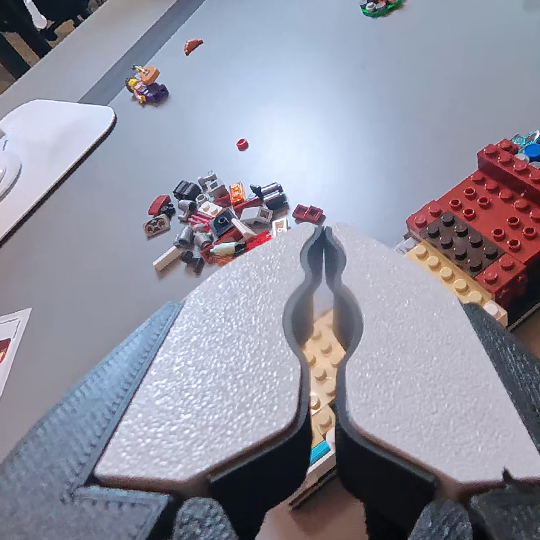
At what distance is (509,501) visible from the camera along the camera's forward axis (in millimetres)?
59

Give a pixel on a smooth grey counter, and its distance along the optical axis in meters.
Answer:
(373, 94), 0.300 meters

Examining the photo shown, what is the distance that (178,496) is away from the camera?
65mm

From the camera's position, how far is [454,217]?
0.19 meters

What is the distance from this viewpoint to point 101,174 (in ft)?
1.23

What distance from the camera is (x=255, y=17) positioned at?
434 mm

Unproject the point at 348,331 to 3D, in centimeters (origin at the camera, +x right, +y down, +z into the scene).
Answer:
(1.7, 1.3, 9.8)

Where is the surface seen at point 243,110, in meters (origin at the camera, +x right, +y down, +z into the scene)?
(-0.016, -0.118, 0.351)

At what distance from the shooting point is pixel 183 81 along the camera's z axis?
415mm

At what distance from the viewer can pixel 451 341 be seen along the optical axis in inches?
3.27

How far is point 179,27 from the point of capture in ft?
1.59
